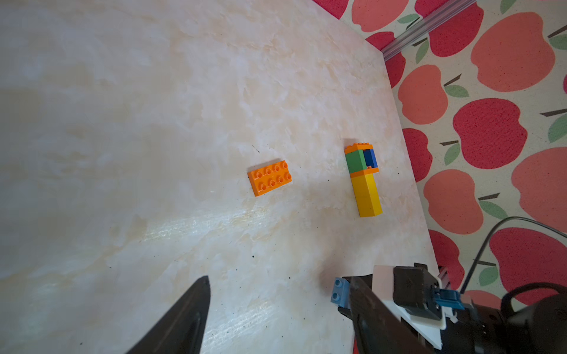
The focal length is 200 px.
Operator: Which of the orange brick at <272, 176> or the small light blue plastic brick at <339, 298> survives longer if the picture is cropped upward from its bottom?
A. the small light blue plastic brick B. the orange brick
Robot: B. the orange brick
Operator: If the items were numbered upward starting from the bottom of the picture, which of the small light blue plastic brick at <339, 298> or the orange brick at <272, 176> gets the larger number?
A. the small light blue plastic brick B. the orange brick
Robot: B. the orange brick
